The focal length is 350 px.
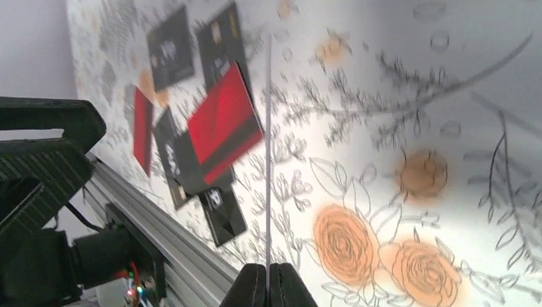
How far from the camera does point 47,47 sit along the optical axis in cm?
60.6

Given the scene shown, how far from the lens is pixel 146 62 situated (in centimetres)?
33.8

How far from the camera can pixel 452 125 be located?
122 millimetres

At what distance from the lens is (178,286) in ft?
1.155

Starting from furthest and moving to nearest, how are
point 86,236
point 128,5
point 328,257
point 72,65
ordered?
point 72,65 > point 86,236 > point 128,5 > point 328,257

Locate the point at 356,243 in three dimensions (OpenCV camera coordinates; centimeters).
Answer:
(3.9, 4.1, 16.4)

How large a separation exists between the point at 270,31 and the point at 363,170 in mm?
90

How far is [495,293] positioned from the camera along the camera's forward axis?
119 millimetres

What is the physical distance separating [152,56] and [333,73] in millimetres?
218

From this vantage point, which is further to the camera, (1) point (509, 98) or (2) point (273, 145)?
(2) point (273, 145)

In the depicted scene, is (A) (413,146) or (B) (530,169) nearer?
(B) (530,169)

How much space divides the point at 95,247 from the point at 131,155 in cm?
11.4

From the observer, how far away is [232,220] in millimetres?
250

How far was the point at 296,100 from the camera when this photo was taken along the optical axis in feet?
0.598

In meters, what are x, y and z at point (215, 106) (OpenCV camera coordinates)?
(-0.039, -0.032, 0.245)

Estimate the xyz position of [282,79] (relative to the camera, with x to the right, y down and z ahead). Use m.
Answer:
(0.006, -0.039, 0.188)

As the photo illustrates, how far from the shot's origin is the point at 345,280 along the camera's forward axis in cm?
17.2

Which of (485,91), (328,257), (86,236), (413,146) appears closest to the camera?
(485,91)

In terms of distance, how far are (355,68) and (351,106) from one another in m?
0.016

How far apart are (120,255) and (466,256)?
393mm

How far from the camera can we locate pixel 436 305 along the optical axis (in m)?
0.137

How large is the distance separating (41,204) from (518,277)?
0.520ft

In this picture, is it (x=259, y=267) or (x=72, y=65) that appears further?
(x=72, y=65)
